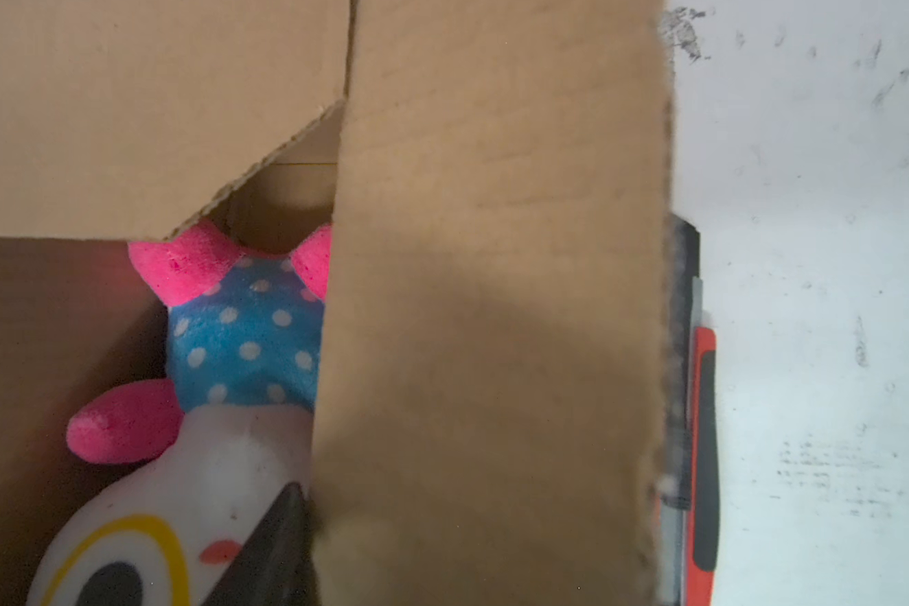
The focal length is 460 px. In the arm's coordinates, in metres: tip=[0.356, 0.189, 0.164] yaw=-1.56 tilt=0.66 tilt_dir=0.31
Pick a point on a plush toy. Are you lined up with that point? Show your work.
Plush toy: pixel (134, 563)
Going straight down, the gripper lands at: (480, 391)
Gap right in the picture: about -0.086 m
Gap up in the picture: about -0.028 m
Picture right, in the arm's axes = (cos(yaw), sin(yaw)) = (cos(-1.56), sin(-1.56)) = (0.011, -1.000)
Picture up, in the arm's axes = (-sin(yaw), cos(yaw)) = (1.000, 0.011)
Move = gap right * picture right + gap up * picture up = -0.086 * (0.011, -1.000) + (-0.028) * (1.000, 0.011) = (-0.029, 0.086) m
Goal = tip + move = (0.356, 0.189) + (-0.029, 0.086) = (0.327, 0.275) m
Distance to move = sqrt((-0.029)^2 + 0.086^2) = 0.091 m
Lined up (within 0.02 m)? 0.091 >= 0.02, so no
